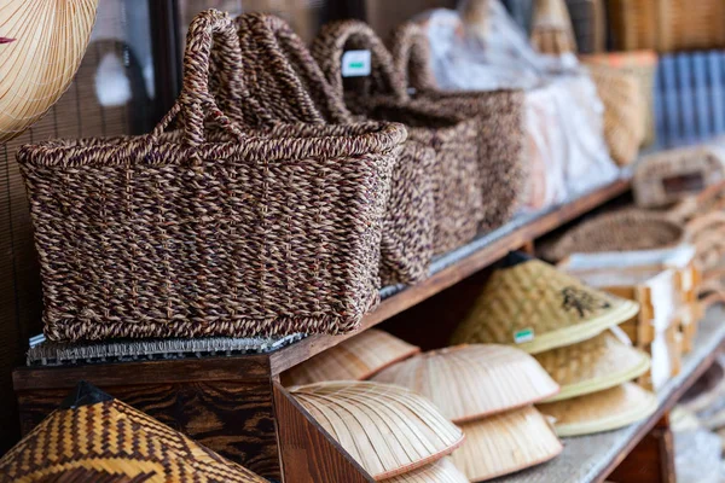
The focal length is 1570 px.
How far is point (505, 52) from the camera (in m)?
3.44
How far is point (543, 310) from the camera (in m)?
2.60
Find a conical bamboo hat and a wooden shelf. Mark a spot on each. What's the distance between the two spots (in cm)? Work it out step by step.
Conical bamboo hat: at (473, 380), depth ≈ 232.3 cm
Wooden shelf: at (456, 268), depth ≈ 247.3 cm
Difference across the image ≈ 16.4 cm
Depth difference = 247.3 − 232.3 = 15.0 cm
Distance = √(difference across the image² + depth difference²) = √(16.4² + 15.0²) = 22.2 cm
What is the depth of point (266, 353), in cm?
195.0
